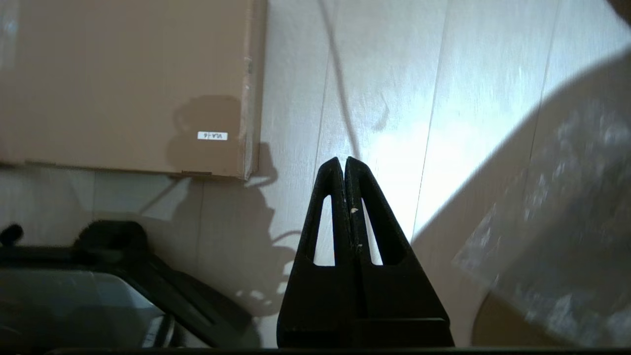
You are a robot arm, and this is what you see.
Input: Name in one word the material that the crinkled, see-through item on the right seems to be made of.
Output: Plastic
Input: Tell me the distance from the viewpoint to the spot at <404, 28>. Round it. Tell me briefly.
Output: Maybe 25 inches.
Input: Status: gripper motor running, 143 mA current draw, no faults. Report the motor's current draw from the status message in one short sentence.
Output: The motor's current draw is 143 mA.
Input: What's the distance to the spot at <53, 124> from the camera position? Round it. Answer in a sentence.
Output: That's 18 inches.
Input: Work out how far the shoebox seen at <123, 79> is from the camera's viewpoint. Round it. Tell me briefly.
Output: Roughly 18 inches from the viewpoint.
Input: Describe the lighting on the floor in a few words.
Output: Bright glare with strong shadows
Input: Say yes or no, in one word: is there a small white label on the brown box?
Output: Yes
Input: Which is at a greater distance from the camera, the spot at <456, 46> or the spot at <56, 48>? Answer in a sentence.
Output: The farther one is the spot at <456, 46>.
